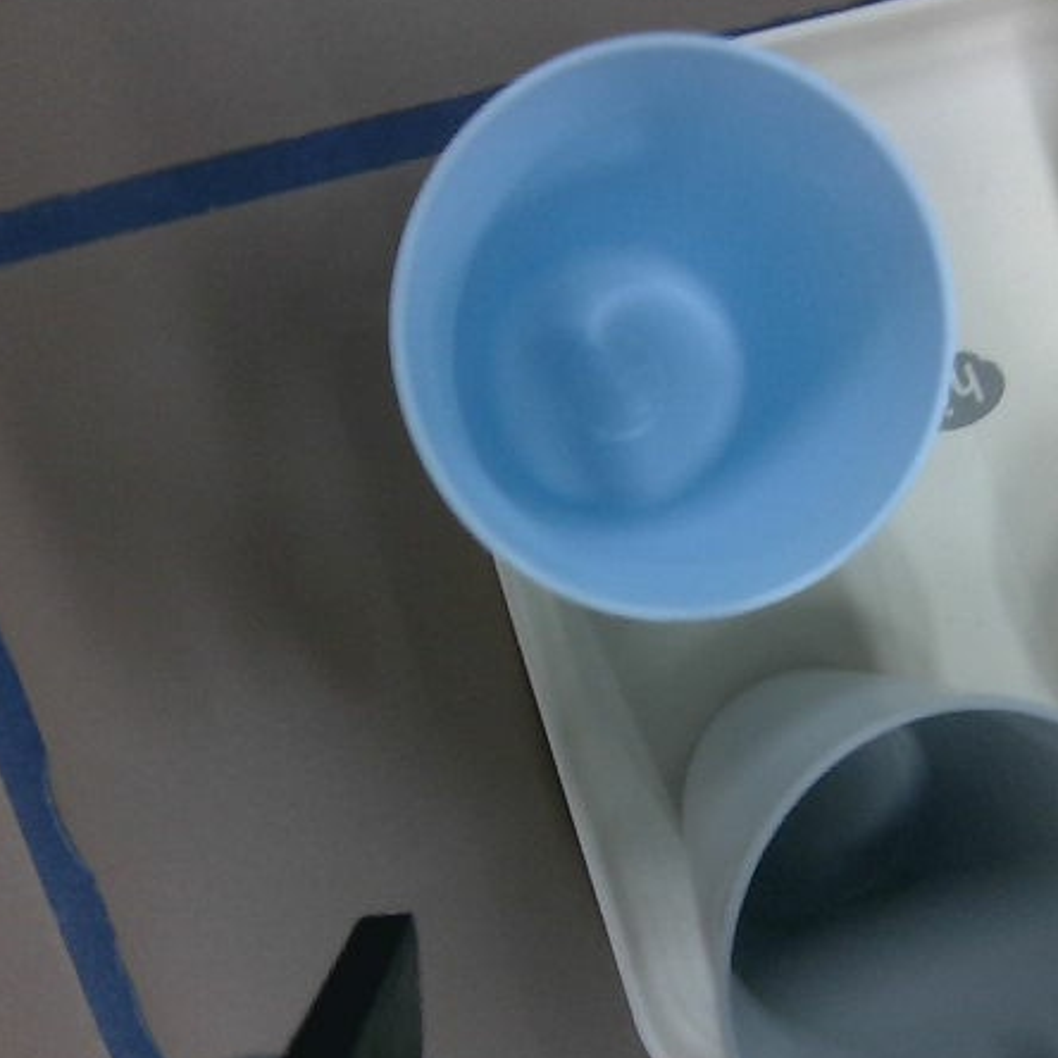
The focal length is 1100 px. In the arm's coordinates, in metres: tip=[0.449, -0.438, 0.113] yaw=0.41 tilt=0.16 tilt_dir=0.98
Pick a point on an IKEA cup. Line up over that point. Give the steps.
IKEA cup: pixel (673, 327)
Spot straight below the gripper: (664, 794)
Offset right in the image ≈ 0.002 m
Offset up in the image ≈ 0.100 m
Image right, in the arm's axes = (cos(yaw), sin(yaw)) = (cos(0.41), sin(0.41)) = (0.917, 0.399)
Image up, in the arm's axes = (-sin(yaw), cos(yaw)) = (-0.399, 0.917)
Move = offset right × image right + offset up × image up = 0.002 × (0.917, 0.399) + 0.100 × (-0.399, 0.917) = (-0.038, 0.092) m
New position = tip + move = (0.449, -0.438) + (-0.038, 0.092) = (0.411, -0.346) m
Length of the move = √((-0.038)² + 0.092²) = 0.100 m
Lined up before moving (within 0.02 m)? 0.100 ≥ 0.02, so no
